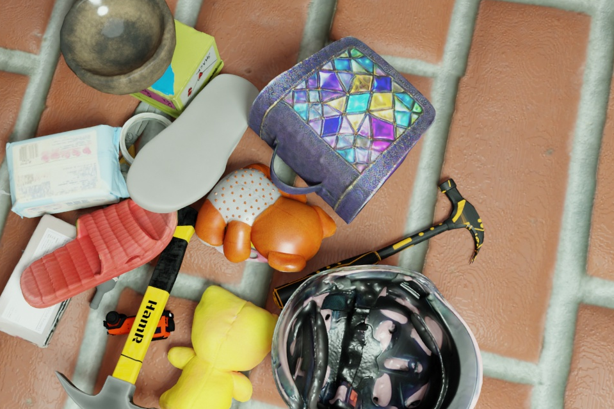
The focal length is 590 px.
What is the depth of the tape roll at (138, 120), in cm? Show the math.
Edges: (164, 116), (123, 157)
Real span parallel to the image plane ≈ 9.1 cm
Apparent span = √((164 - 123)² + (157 - 116)²) = 58 px
Depth = focal length · real span / apparent span = 590 · 9.1 / 58 = 92.6 cm
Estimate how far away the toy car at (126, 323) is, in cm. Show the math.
Edges: (103, 325), (174, 324)
Real span parallel to the image plane ≈ 10.3 cm
Apparent span = √((174 - 103)² + (325 - 324)²) = 71 px
Depth = focal length · real span / apparent span = 590 · 10.3 / 71 = 85.6 cm
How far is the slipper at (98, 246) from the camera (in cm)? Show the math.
Edges: (20, 283), (176, 212)
Real span parallel to the image plane ≈ 24.0 cm
Apparent span = √((176 - 20)² + (283 - 212)²) = 171 px
Depth = focal length · real span / apparent span = 590 · 24.0 / 171 = 82.8 cm
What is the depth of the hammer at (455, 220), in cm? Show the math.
Edges: (279, 308), (461, 193)
Real span parallel to the image plane ≈ 30.9 cm
Apparent span = √((461 - 279)² + (308 - 193)²) = 215 px
Depth = focal length · real span / apparent span = 590 · 30.9 / 215 = 84.8 cm
